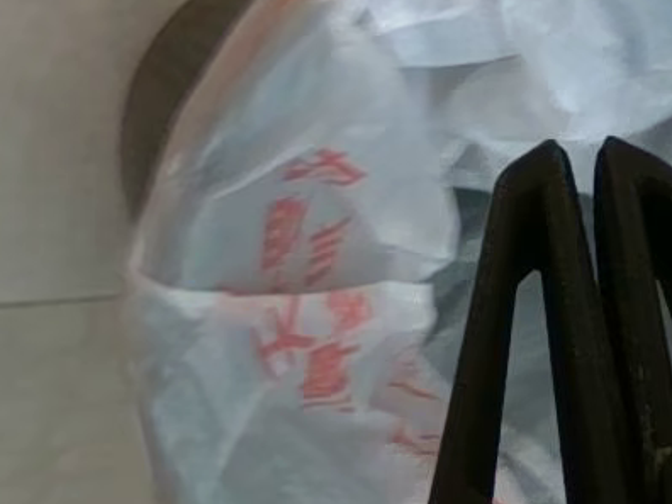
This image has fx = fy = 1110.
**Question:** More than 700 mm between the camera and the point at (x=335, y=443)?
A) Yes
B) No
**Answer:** B

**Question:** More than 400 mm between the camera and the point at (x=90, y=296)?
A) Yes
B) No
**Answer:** A

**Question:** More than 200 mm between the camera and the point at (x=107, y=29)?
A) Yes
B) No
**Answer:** A

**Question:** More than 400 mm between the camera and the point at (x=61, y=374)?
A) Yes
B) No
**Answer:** A

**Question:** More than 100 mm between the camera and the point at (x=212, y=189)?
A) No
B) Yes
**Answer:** B

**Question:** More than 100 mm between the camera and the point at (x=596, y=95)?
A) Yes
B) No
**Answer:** A

